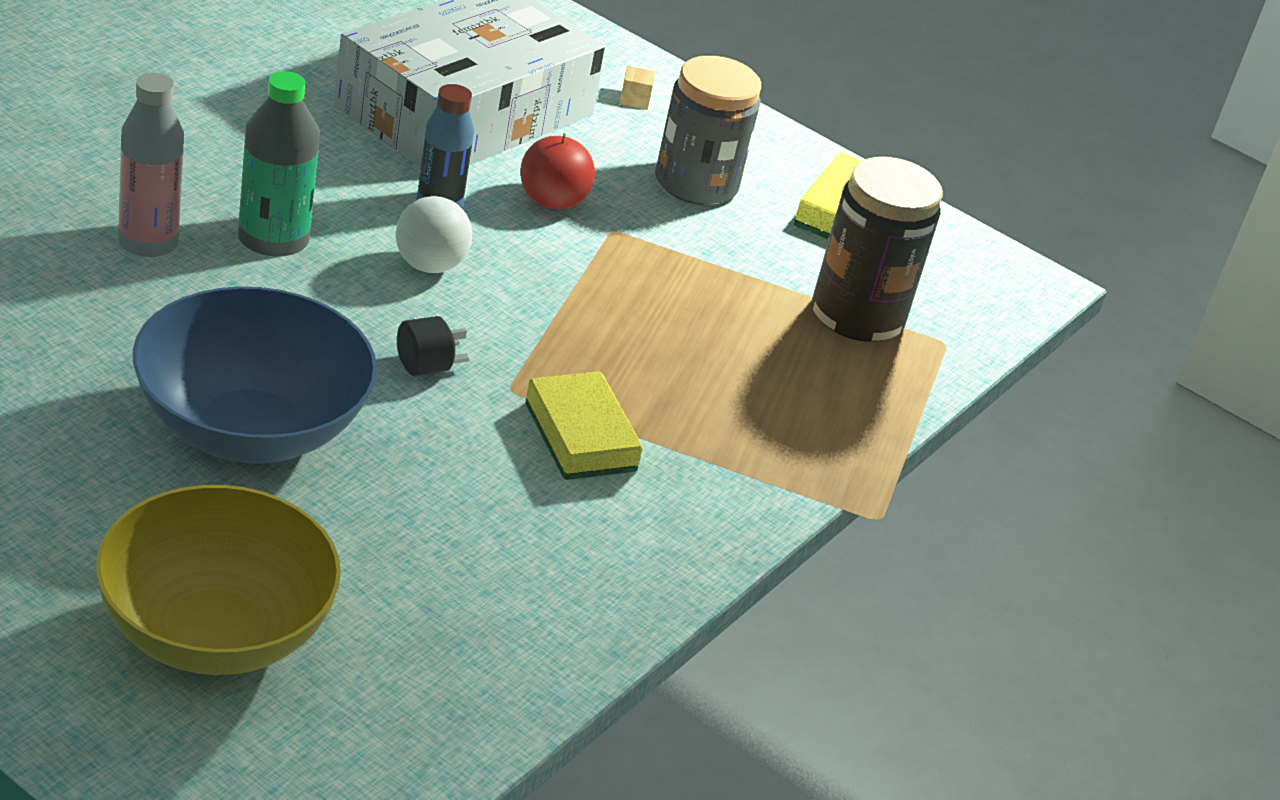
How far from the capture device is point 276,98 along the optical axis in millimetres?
1794

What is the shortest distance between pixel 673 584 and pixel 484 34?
680 millimetres

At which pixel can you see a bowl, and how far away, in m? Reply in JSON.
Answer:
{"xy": [253, 372], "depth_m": 1.731}

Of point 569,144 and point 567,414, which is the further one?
point 569,144

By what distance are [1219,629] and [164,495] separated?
160.0 cm

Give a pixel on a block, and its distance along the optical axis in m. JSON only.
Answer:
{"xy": [637, 87], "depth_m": 2.160}

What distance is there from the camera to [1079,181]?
3504mm

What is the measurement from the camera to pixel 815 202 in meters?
2.039

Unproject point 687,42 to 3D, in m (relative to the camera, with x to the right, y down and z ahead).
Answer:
(0.080, -0.603, 3.632)

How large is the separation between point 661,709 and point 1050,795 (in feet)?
1.475

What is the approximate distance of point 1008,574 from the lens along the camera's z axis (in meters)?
2.713

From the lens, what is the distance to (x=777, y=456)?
178.1cm

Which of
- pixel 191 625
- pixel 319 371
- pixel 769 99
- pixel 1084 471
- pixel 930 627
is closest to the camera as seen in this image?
pixel 191 625

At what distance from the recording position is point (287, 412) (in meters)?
1.709

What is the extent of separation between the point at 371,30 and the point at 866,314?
1.802ft

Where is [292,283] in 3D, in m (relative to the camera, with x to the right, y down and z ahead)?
(-0.298, -0.100, 1.847)

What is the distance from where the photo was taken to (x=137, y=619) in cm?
149.7

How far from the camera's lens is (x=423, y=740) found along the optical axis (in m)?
1.474

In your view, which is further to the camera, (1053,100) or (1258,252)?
(1053,100)
